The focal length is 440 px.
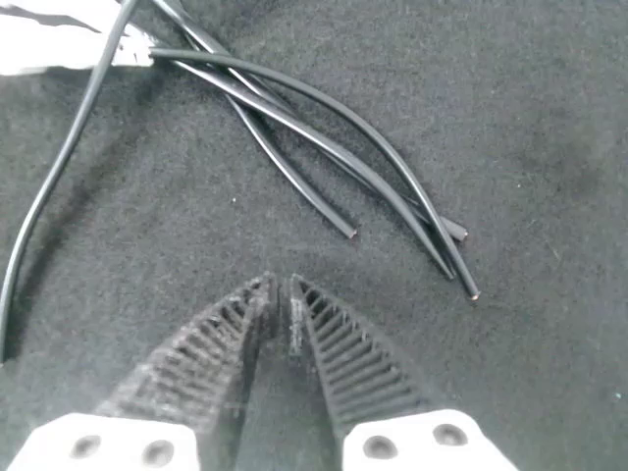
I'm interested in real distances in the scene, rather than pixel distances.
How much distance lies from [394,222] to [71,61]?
103 millimetres

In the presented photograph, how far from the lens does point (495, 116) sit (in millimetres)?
146

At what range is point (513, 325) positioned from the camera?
0.459 ft

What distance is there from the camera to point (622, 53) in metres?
0.153

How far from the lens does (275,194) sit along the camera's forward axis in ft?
0.447

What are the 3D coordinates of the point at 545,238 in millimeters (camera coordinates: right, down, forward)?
(76, 3, 143)

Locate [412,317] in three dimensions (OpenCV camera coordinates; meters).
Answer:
(0.032, 0.027, 0.137)

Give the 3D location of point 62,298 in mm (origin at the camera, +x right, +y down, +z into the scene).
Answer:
(-70, 20, 128)

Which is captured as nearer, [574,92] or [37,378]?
[37,378]

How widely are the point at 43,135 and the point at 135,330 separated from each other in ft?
0.207

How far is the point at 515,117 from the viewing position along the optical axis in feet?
0.480

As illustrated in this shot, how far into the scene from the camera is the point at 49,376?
0.413 feet

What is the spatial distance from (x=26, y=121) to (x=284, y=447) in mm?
121

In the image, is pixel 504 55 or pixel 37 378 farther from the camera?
pixel 504 55

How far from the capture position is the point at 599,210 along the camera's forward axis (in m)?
0.146

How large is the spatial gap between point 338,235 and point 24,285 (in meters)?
0.092

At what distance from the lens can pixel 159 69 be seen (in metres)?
0.137

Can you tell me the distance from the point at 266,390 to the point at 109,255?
2.36 inches

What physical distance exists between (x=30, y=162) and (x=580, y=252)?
171 mm

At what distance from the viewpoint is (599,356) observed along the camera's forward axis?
0.466 ft
